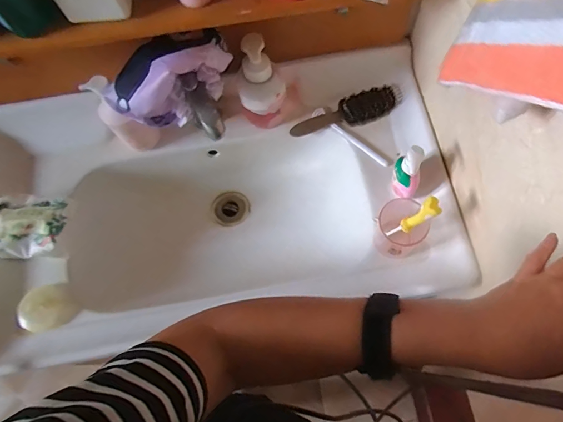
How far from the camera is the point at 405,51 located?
73.8 cm

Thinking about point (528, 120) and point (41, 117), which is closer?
point (528, 120)

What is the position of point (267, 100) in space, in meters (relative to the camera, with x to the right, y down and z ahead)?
(-0.024, -0.193, 0.703)

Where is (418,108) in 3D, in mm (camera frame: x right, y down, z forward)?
(255, -191, 730)

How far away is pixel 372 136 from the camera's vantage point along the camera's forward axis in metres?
0.76

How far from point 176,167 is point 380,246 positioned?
42.3cm

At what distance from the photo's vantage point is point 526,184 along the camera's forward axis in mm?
470

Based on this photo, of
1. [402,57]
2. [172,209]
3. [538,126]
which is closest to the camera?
[538,126]

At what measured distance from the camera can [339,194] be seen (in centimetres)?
76.3

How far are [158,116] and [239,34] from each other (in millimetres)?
192

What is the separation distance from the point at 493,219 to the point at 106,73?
604 millimetres

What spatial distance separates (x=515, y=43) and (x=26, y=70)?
619 mm

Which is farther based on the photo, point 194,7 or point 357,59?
point 357,59

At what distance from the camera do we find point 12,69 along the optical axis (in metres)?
0.59

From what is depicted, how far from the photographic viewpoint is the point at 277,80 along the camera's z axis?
0.69 meters

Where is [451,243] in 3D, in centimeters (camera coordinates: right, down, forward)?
(28.3, 5.4, 65.3)

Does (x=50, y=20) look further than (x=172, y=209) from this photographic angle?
No

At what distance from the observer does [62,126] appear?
32.01 inches

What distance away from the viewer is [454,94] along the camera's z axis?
0.63 metres

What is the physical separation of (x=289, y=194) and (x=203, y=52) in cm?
34.3

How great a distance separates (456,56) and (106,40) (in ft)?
1.40

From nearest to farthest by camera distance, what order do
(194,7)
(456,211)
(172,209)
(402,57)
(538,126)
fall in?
(538,126), (194,7), (456,211), (402,57), (172,209)

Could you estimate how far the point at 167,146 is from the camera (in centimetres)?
78.3
